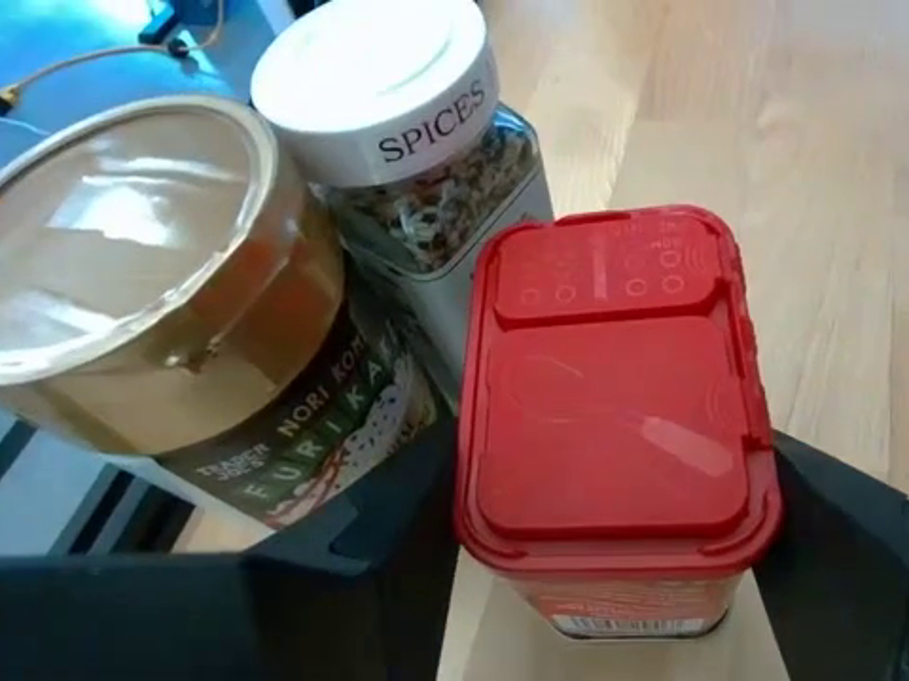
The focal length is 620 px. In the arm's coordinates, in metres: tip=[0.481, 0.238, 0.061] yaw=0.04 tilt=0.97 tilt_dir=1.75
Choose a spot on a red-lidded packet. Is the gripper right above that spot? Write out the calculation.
Red-lidded packet: at (616, 409)
Going straight down, the gripper lands at: (584, 453)
Gap right in the image ≈ 0.007 m
Gap up in the image ≈ -0.001 m
Image right, in the arm's axes = (cos(yaw), sin(yaw)) = (cos(0.04), sin(0.04)) = (0.999, 0.040)
Image up, in the arm's axes = (-sin(yaw), cos(yaw)) = (-0.040, 0.999)
Move = gap right × image right + gap up × image up = 0.007 × (0.999, 0.040) + (-0.001) × (-0.040, 0.999) = (0.007, -0.001) m
Goal = tip + move = (0.481, 0.238) + (0.007, -0.001) = (0.488, 0.237) m
Length of the move = √(0.007² + (-0.001)²) = 0.007 m
Lined up (within 0.02 m)? 0.007 < 0.02, so yes
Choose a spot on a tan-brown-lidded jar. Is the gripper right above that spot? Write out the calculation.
Tan-brown-lidded jar: at (106, 239)
Going straight down, the gripper lands at: (584, 453)
Gap right in the image ≈ -0.065 m
Gap up in the image ≈ 0.019 m
Image right, in the arm's axes = (cos(yaw), sin(yaw)) = (cos(0.04), sin(0.04)) = (0.999, 0.040)
Image up, in the arm's axes = (-sin(yaw), cos(yaw)) = (-0.040, 0.999)
Move = gap right × image right + gap up × image up = -0.065 × (0.999, 0.040) + 0.019 × (-0.040, 0.999) = (-0.066, 0.016) m
Goal = tip + move = (0.481, 0.238) + (-0.066, 0.016) = (0.415, 0.254) m
Length of the move = √((-0.066)² + 0.016²) = 0.068 m
Lined up (within 0.02 m)? 0.068 ≥ 0.02, so no
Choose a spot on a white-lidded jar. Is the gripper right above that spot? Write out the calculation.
White-lidded jar: at (396, 95)
Going straight down, the gripper lands at: (584, 453)
Gap right in the image ≈ -0.024 m
Gap up in the image ≈ 0.046 m
Image right, in the arm's axes = (cos(yaw), sin(yaw)) = (cos(0.04), sin(0.04)) = (0.999, 0.040)
Image up, in the arm's axes = (-sin(yaw), cos(yaw)) = (-0.040, 0.999)
Move = gap right × image right + gap up × image up = -0.024 × (0.999, 0.040) + 0.046 × (-0.040, 0.999) = (-0.026, 0.045) m
Goal = tip + move = (0.481, 0.238) + (-0.026, 0.045) = (0.455, 0.283) m
Length of the move = √((-0.026)² + 0.045²) = 0.052 m
Lined up (within 0.02 m)? 0.052 ≥ 0.02, so no
